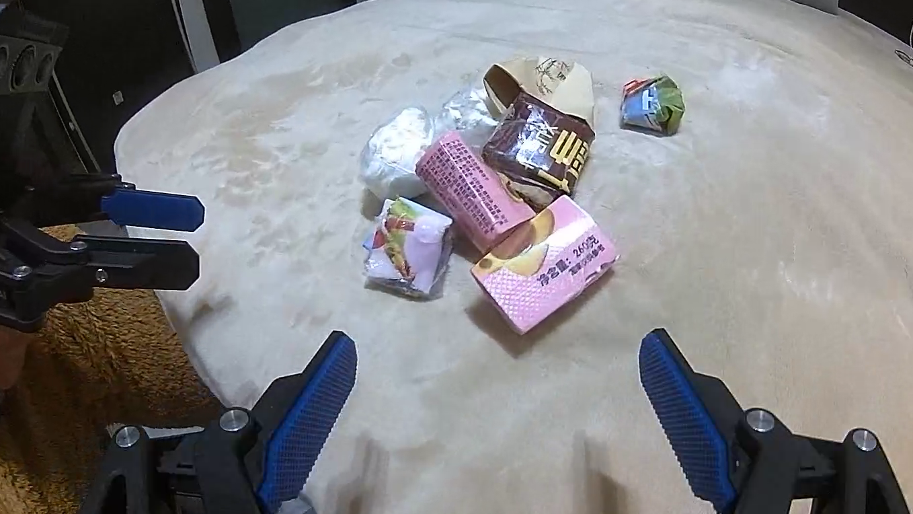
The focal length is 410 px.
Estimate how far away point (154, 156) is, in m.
0.34
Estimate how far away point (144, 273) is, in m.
0.11
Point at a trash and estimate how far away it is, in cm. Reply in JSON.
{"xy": [654, 103], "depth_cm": 28.0}
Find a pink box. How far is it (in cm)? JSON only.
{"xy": [561, 252], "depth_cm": 18.8}
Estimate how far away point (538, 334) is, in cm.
19.1
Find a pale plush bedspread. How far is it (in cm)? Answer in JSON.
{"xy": [829, 237], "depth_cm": 21.5}
